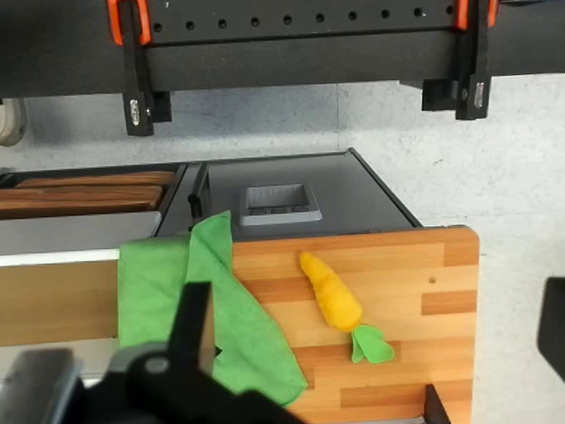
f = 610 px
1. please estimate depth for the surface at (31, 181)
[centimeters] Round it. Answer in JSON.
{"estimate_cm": 112}
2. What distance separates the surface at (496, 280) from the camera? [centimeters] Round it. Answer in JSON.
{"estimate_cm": 132}
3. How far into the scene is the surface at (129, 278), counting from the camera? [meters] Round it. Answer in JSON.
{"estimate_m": 0.69}
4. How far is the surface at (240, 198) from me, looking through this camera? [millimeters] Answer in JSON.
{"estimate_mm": 907}
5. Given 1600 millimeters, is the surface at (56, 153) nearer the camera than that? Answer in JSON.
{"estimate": true}
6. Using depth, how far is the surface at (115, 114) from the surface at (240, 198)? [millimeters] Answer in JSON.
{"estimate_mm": 433}
